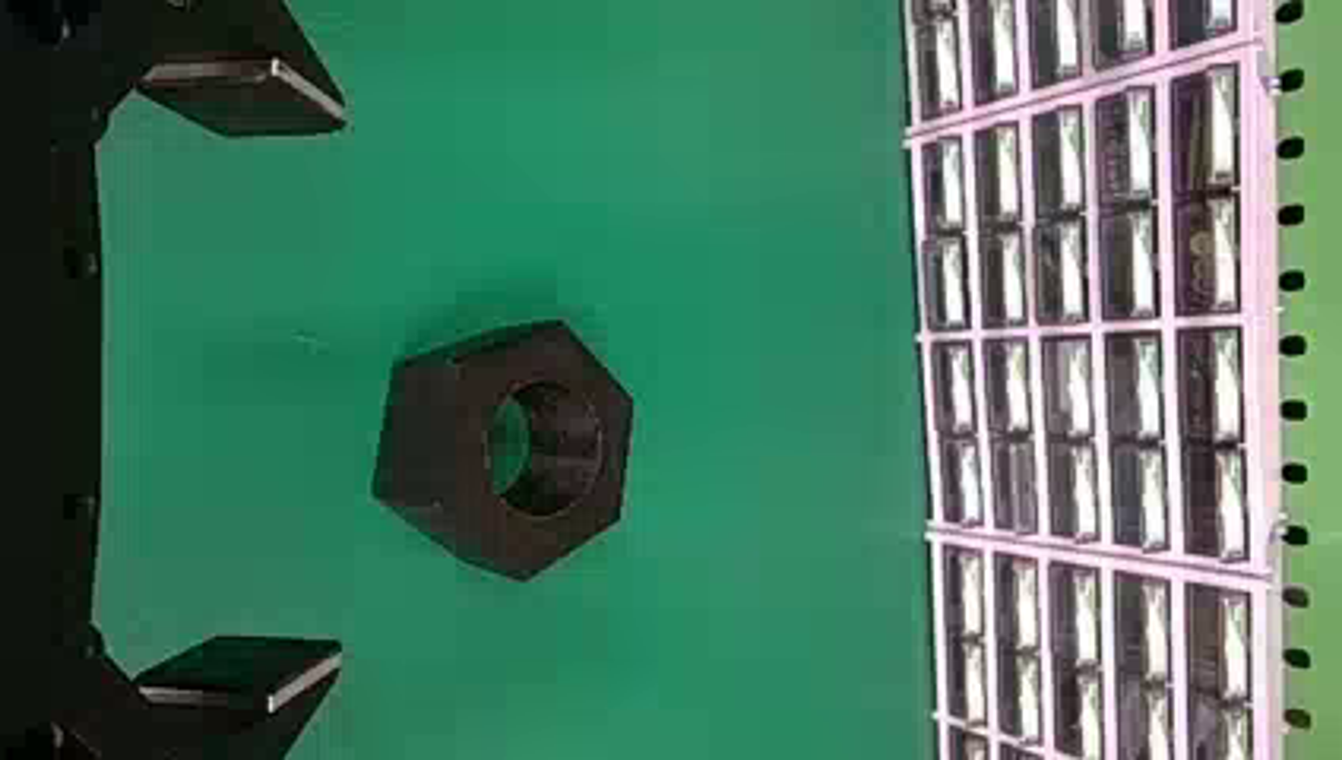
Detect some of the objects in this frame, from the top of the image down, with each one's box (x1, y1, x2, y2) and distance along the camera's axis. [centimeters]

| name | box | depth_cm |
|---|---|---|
| pink grid tray | [905, 0, 1282, 760] | 40.6 |
| black hex nut | [373, 323, 633, 580] | 23.1 |

